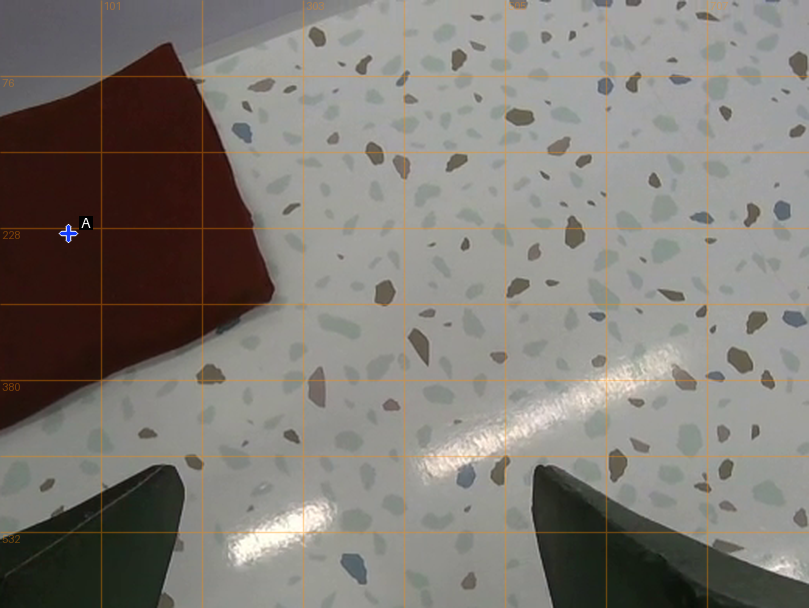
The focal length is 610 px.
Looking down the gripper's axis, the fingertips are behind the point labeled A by 10.8 in.
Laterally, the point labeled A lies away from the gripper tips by 8.3 in left.
